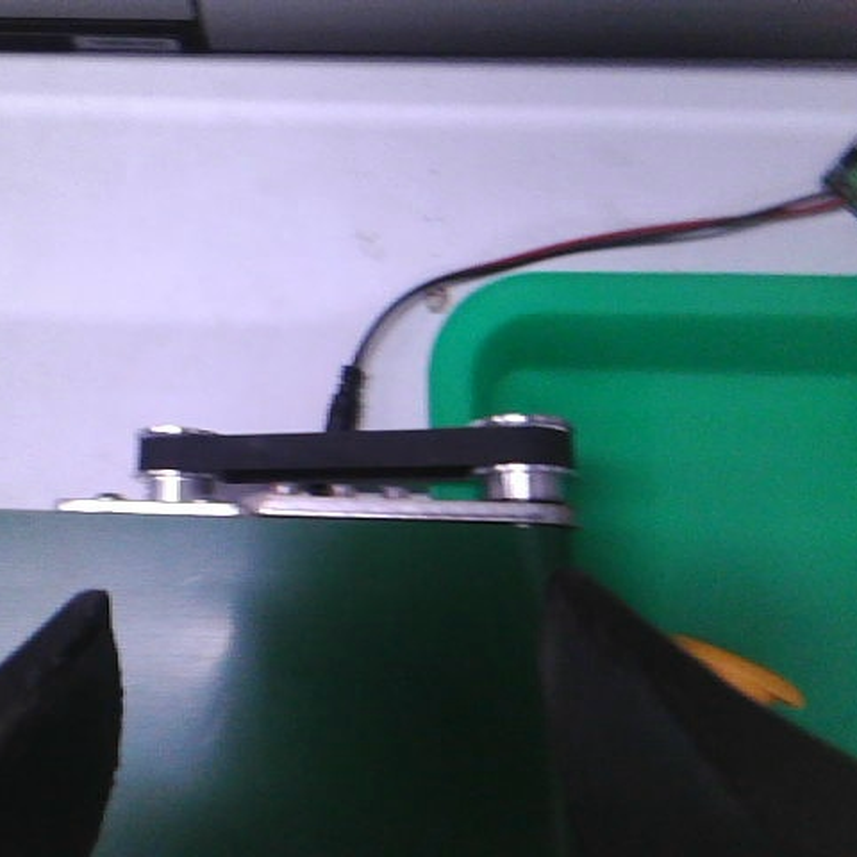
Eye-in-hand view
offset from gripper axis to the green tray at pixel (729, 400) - right 129 millimetres / down 28 millimetres
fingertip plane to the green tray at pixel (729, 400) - 175 millimetres
